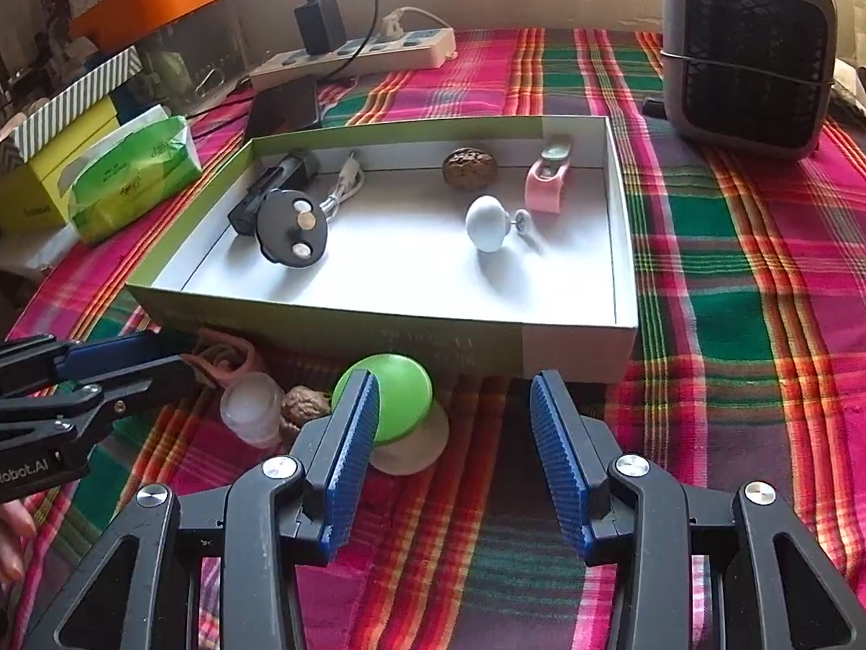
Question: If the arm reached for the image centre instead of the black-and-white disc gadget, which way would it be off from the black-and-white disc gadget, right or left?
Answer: right

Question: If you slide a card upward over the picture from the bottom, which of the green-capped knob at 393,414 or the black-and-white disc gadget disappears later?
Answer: the black-and-white disc gadget

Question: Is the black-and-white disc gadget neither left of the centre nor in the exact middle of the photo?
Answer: no

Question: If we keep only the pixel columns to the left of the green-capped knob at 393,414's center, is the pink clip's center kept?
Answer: no

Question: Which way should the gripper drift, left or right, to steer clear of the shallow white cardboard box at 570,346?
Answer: left

